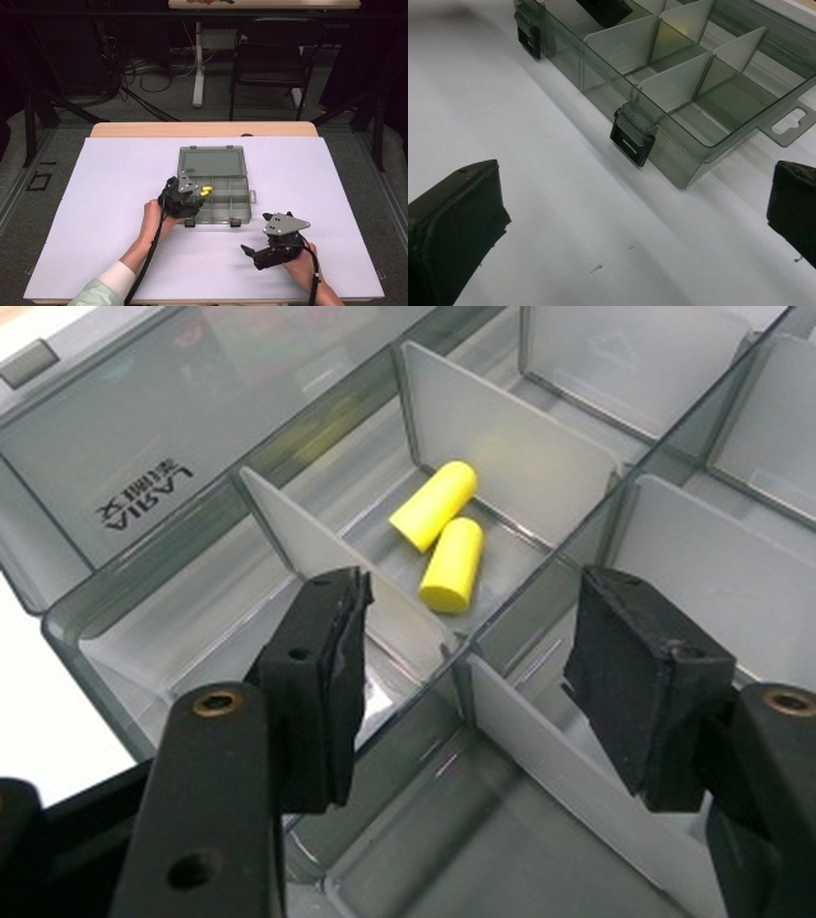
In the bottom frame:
<question>For my depth test, please say which of point x=478, y=506 and the box seen at x=531, y=470 is the farther object.</question>
<answer>Point x=478, y=506</answer>
<question>i need the depth for point x=641, y=853
No need to be exact.</question>
<answer>About 0.09 metres</answer>
<question>From the box seen at x=531, y=470, how far is point x=641, y=853? No need to be exact.</question>
<answer>About 0.08 metres</answer>
<question>What distance separates point x=511, y=717 from point x=522, y=628? No need to be exact.</question>
<answer>About 0.02 metres</answer>
<question>Point x=353, y=630: less than 0.2 metres from camera? Write 1 for yes and 0 for no.</question>
<answer>1</answer>
<question>Tell me how far into the scene point x=630, y=723 sits, measured from the camera. No need to be exact.</question>
<answer>About 0.06 metres</answer>
